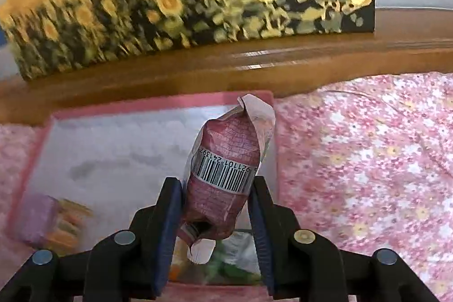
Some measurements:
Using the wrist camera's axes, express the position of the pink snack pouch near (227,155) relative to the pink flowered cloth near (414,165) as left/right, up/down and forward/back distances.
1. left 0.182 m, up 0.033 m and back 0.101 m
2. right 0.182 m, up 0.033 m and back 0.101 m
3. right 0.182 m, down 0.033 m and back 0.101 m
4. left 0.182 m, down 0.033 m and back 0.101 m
1
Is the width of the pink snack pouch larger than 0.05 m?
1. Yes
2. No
2
